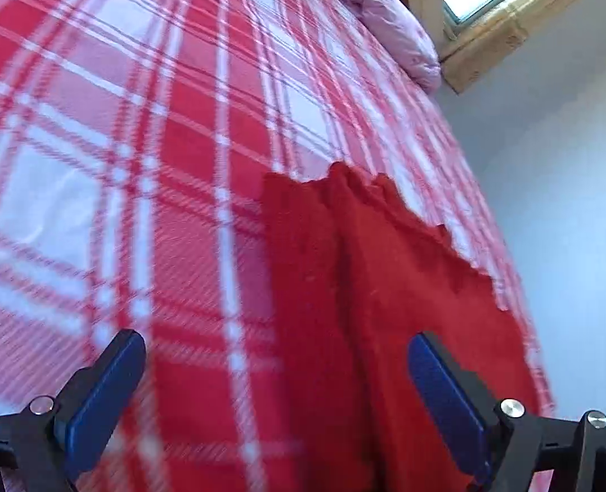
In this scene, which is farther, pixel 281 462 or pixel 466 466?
pixel 281 462

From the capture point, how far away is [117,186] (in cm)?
12.4

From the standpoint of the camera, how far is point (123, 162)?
0.13 metres

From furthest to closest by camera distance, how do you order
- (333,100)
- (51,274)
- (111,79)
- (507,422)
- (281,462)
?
(333,100)
(111,79)
(281,462)
(51,274)
(507,422)

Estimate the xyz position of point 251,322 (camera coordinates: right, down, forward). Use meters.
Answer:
(-0.022, 0.033, 0.144)

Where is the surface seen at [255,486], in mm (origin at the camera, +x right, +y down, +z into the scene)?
(-16, 91, 107)

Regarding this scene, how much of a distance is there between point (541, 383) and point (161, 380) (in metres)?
0.79

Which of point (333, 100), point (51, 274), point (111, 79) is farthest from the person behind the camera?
point (333, 100)

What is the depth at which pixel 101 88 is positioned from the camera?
0.446 feet

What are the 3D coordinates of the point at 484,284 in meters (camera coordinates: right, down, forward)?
(0.229, 0.049, 0.391)

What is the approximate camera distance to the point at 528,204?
1.59 meters

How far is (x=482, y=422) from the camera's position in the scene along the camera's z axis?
0.224 feet

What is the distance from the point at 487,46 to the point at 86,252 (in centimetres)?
196.0

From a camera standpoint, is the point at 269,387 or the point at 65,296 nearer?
the point at 65,296

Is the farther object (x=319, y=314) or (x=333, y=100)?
(x=333, y=100)

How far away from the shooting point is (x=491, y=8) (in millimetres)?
1302

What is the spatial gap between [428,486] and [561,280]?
1.71 m

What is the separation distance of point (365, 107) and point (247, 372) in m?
0.40

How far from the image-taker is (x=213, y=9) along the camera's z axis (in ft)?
0.87

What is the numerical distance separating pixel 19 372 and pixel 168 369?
0.05 meters

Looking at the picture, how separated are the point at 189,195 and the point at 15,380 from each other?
108mm

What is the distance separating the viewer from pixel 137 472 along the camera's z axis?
0.08 metres

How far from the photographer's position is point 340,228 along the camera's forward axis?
0.19 metres
